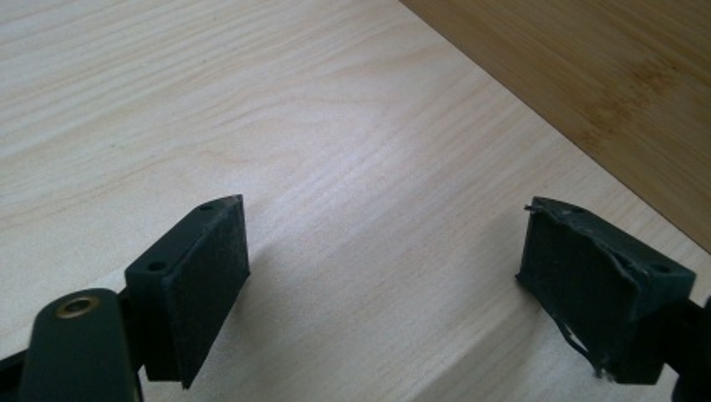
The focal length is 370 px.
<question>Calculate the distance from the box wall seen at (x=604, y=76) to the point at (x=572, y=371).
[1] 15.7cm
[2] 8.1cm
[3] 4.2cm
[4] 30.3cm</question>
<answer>[2] 8.1cm</answer>
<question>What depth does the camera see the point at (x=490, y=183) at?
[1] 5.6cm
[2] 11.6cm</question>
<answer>[2] 11.6cm</answer>
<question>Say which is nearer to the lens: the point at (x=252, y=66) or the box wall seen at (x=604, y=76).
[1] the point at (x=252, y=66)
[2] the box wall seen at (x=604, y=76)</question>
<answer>[2] the box wall seen at (x=604, y=76)</answer>
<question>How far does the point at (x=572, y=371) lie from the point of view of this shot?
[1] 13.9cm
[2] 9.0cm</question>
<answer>[2] 9.0cm</answer>
